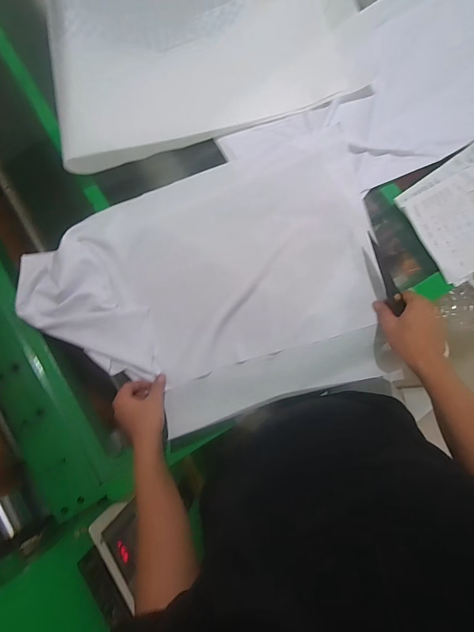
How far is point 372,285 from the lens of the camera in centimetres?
61.5

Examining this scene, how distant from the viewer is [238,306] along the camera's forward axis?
62.9 centimetres

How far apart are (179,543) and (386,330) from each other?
0.437 m

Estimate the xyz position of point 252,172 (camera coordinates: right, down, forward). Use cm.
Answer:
(2.8, -26.1, 62.7)

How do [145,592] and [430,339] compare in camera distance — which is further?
[430,339]

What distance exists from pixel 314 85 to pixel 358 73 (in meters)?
0.082

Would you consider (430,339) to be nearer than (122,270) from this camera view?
Yes

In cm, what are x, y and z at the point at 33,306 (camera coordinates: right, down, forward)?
(-38.4, -1.9, 65.0)

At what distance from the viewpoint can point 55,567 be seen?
1.590ft

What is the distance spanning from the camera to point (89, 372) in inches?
30.01

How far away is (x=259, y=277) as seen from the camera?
0.618 meters

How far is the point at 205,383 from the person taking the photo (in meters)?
0.619

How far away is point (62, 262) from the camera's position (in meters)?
0.656

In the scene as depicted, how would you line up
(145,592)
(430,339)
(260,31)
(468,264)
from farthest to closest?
(260,31)
(468,264)
(430,339)
(145,592)

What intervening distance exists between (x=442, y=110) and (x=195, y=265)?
51.8 centimetres

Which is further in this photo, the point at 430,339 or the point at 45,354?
the point at 45,354

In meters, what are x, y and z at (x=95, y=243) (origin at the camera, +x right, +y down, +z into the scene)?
(-0.267, -0.137, 0.650)

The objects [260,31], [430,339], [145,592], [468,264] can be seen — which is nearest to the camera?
[145,592]

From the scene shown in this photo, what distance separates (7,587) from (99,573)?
0.118 metres

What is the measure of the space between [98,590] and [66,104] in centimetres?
80.3

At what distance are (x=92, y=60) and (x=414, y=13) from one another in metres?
0.590

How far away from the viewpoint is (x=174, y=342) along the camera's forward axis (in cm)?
63.6

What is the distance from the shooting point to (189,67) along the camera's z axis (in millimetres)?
687
